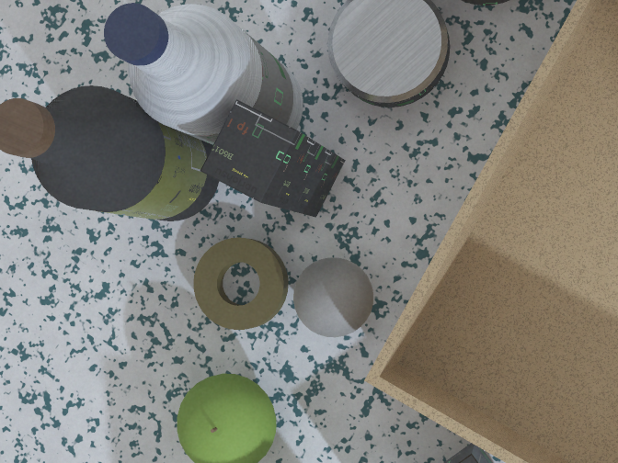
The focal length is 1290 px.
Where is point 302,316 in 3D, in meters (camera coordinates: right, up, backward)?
(-0.005, -0.060, -0.906)

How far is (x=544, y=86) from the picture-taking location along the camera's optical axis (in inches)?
33.07

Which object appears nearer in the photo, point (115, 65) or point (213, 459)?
point (213, 459)

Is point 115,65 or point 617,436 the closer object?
point 617,436

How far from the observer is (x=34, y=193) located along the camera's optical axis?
0.987 metres

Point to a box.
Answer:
[272, 162]

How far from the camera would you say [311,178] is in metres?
0.859

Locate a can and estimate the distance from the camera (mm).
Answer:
[389, 50], 910 mm

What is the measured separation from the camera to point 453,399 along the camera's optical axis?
911 mm

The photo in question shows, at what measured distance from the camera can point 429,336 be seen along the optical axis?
0.931m

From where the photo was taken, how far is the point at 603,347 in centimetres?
91.1

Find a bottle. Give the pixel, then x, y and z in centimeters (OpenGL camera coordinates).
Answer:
(107, 154), at (-11.7, 4.5, -75.0)

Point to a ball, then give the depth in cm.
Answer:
[333, 297], 89.0 cm

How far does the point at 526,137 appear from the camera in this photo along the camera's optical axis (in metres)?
0.924

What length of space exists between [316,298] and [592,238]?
0.654 feet

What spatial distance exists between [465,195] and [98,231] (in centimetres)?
27.7

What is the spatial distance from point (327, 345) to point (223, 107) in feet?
0.813

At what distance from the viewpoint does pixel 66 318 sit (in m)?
0.980

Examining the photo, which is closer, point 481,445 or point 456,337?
point 481,445

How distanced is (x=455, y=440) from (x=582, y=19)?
0.308 meters

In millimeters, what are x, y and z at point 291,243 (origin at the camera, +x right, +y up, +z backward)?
(-13, -9, -953)
